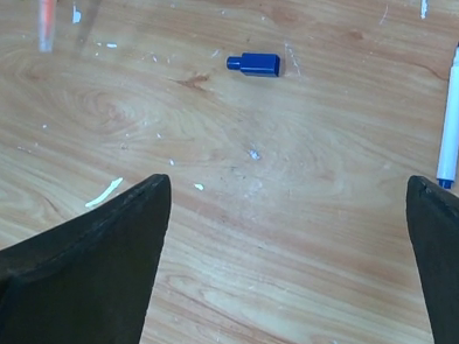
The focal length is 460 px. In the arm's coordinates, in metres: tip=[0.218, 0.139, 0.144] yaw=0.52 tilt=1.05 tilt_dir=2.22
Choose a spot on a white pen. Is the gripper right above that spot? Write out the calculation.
White pen: at (456, 88)
Spot straight below the gripper: (329, 194)
Error right in the picture ≈ 0.076 m
Error up in the picture ≈ 0.060 m
Picture right, in the arm's axes = (cos(yaw), sin(yaw)) = (cos(0.52), sin(0.52)) = (0.868, 0.497)
Picture up, in the arm's axes = (-sin(yaw), cos(yaw)) = (-0.497, 0.868)
Move = error right × picture right + error up × picture up = 0.076 × (0.868, 0.497) + 0.060 × (-0.497, 0.868) = (0.036, 0.090) m
Target = tip + move = (0.218, 0.139) + (0.036, 0.090) = (0.254, 0.229) m
Distance to move = √(0.036² + 0.090²) = 0.097 m
Lined up (within 0.02 m)? 0.097 ≥ 0.02, so no
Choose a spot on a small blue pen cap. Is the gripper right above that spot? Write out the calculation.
Small blue pen cap: at (254, 64)
Spot straight below the gripper: (329, 194)
Error right in the picture ≈ -0.045 m
Error up in the picture ≈ 0.081 m
Picture right, in the arm's axes = (cos(yaw), sin(yaw)) = (cos(0.52), sin(0.52)) = (0.868, 0.497)
Picture up, in the arm's axes = (-sin(yaw), cos(yaw)) = (-0.497, 0.868)
Move = error right × picture right + error up × picture up = -0.045 × (0.868, 0.497) + 0.081 × (-0.497, 0.868) = (-0.079, 0.048) m
Target = tip + move = (0.218, 0.139) + (-0.079, 0.048) = (0.139, 0.187) m
Distance to move = √((-0.079)² + 0.048²) = 0.092 m
Lined up (within 0.02 m)? 0.092 ≥ 0.02, so no
